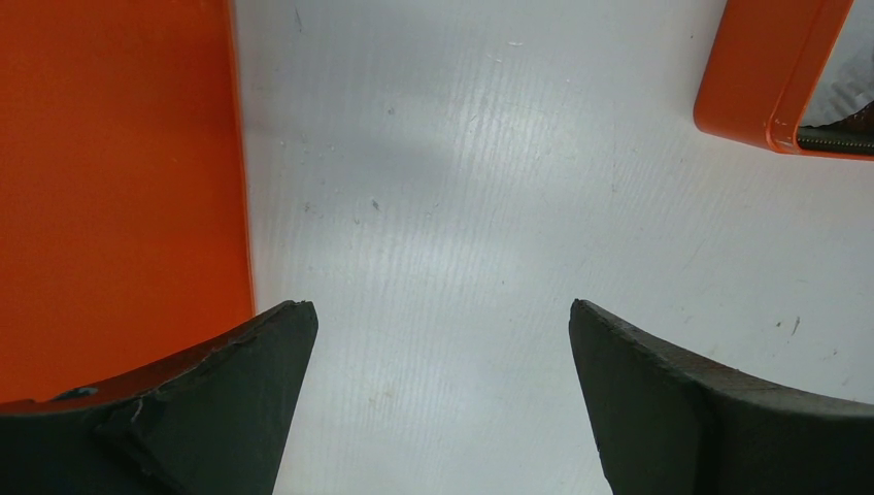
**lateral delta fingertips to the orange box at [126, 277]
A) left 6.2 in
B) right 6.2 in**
A

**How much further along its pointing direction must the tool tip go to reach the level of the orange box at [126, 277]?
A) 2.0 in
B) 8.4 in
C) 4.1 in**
A

